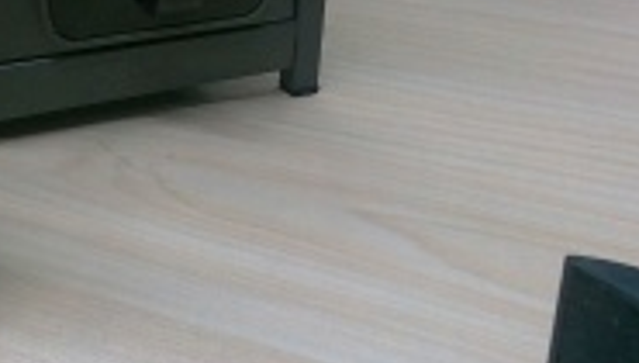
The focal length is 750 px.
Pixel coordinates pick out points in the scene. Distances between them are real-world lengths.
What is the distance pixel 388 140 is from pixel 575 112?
0.063m

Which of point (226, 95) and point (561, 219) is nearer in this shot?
point (561, 219)

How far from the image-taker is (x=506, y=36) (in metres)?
0.297

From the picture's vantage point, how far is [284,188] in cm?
18.2

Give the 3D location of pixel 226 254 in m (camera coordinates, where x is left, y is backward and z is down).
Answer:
(0.020, -0.156, 0.015)

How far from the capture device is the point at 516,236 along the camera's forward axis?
174 mm

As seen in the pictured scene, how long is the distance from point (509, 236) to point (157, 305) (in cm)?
8.0

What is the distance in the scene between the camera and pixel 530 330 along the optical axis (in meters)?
0.146

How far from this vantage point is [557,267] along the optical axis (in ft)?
0.545

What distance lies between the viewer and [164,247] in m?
0.155

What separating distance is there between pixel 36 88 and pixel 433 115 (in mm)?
112

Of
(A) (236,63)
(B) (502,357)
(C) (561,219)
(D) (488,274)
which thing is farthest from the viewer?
(A) (236,63)

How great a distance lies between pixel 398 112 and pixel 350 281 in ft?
0.284

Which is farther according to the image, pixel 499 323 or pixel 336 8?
pixel 336 8

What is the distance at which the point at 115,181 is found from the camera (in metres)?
0.176

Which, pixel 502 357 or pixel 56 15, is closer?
pixel 502 357

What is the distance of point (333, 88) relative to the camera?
239 millimetres

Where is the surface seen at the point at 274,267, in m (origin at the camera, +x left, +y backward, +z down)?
(0.009, -0.154, 0.018)

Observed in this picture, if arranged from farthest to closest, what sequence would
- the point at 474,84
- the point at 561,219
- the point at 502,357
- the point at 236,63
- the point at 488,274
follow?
the point at 474,84
the point at 236,63
the point at 561,219
the point at 488,274
the point at 502,357

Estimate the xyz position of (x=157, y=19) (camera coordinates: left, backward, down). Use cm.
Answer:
(4.1, -19.0, -4.1)

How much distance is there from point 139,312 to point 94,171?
0.056 metres

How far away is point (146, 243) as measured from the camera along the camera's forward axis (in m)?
0.156

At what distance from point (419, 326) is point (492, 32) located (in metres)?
0.181
